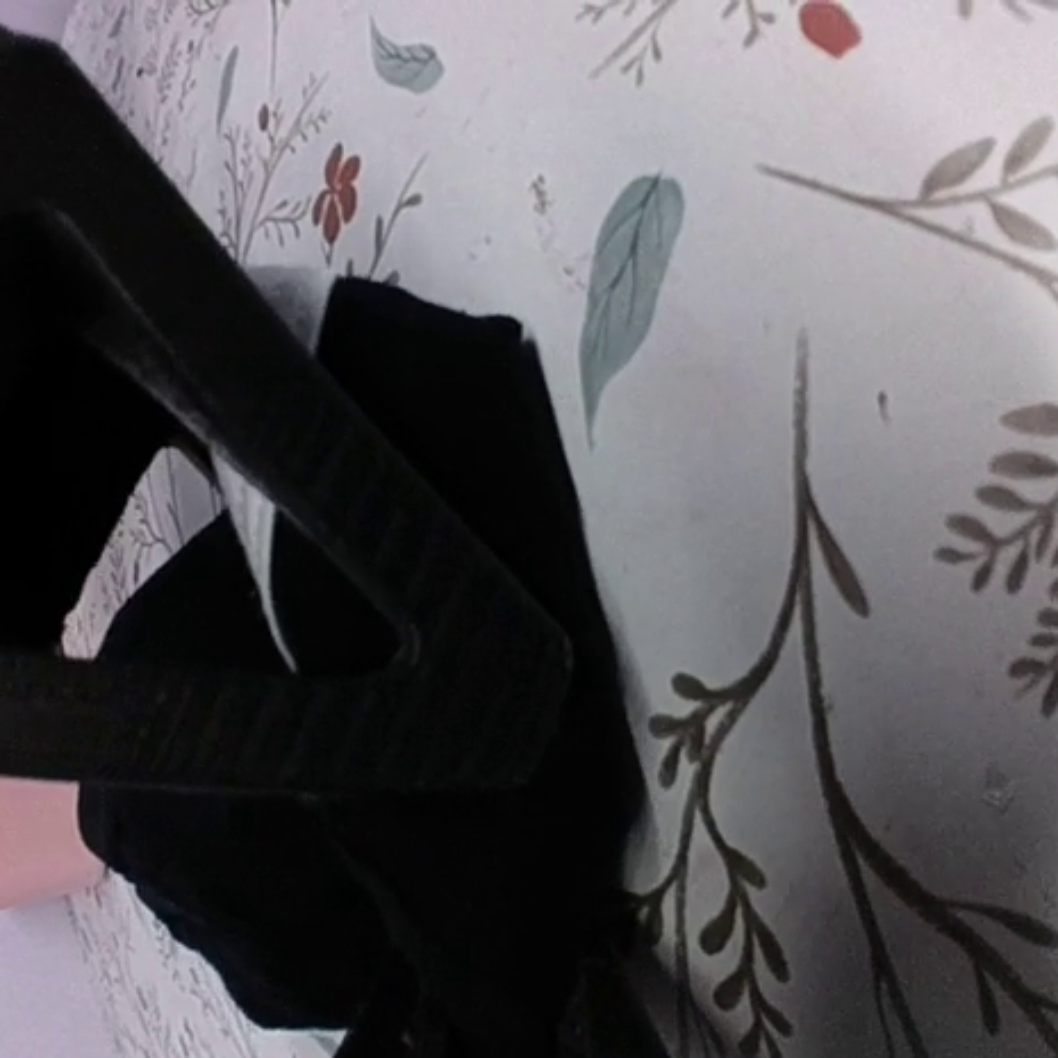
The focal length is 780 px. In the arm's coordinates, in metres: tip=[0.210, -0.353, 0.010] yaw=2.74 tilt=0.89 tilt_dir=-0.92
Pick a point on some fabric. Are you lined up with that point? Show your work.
Fabric: at (863, 274)
Spot straight below the gripper: (547, 906)
Gap right in the picture ≈ 0.042 m
Gap up in the picture ≈ 0.077 m
Picture right, in the arm's axes = (cos(yaw), sin(yaw)) = (cos(2.74), sin(2.74)) = (-0.920, 0.391)
Picture up, in the arm's axes = (-sin(yaw), cos(yaw)) = (-0.391, -0.920)
Move = gap right · picture right + gap up · picture up = 0.042 · (-0.920, 0.391) + 0.077 · (-0.391, -0.920) = (-0.069, -0.054) m
New position = tip + move = (0.210, -0.353) + (-0.069, -0.054) = (0.141, -0.407) m
Distance to move = √((-0.069)² + (-0.054)²) = 0.088 m
Lined up (within 0.02 m)? 0.088 ≥ 0.02, so no
